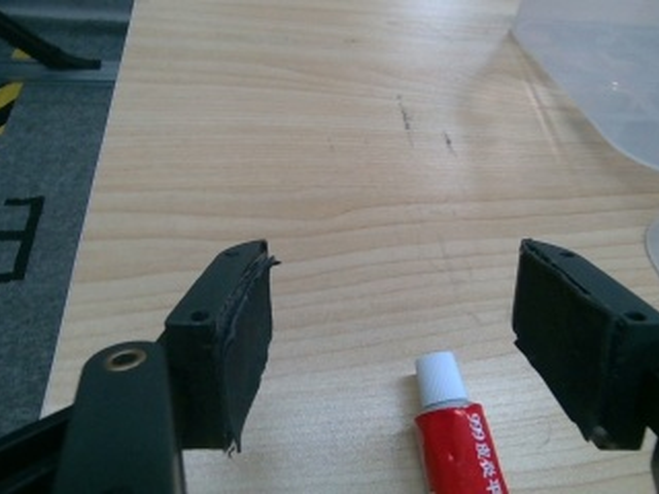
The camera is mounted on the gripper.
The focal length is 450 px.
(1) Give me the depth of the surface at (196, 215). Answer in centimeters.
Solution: 19.1 centimeters
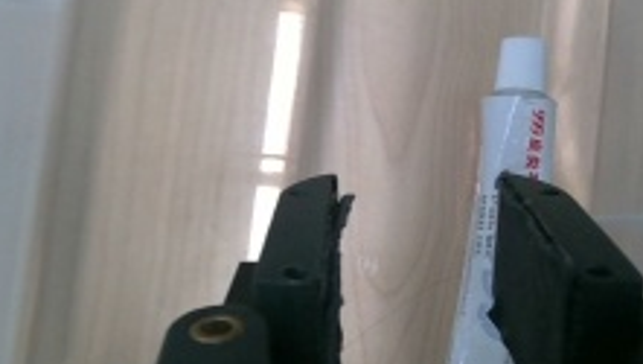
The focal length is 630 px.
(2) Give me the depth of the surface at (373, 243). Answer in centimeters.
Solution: 19.7 centimeters
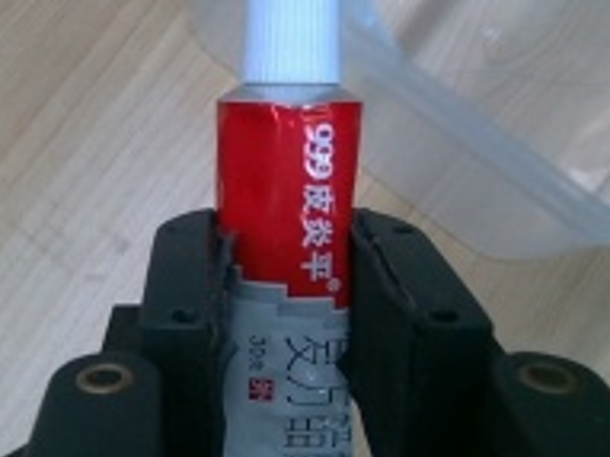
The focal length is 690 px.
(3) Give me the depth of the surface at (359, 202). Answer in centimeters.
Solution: 26.9 centimeters
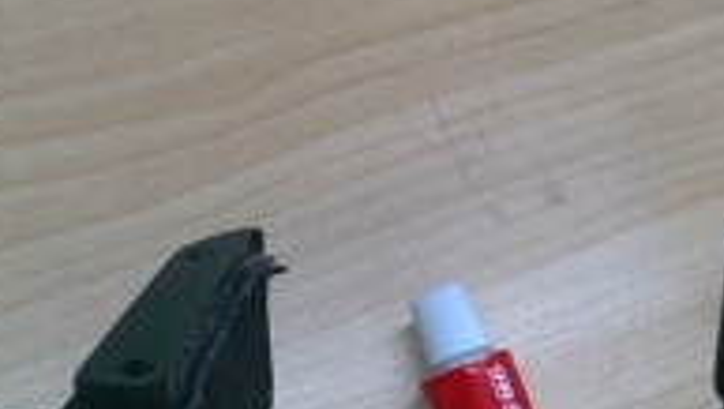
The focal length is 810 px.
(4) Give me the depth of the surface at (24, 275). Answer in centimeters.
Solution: 19.8 centimeters
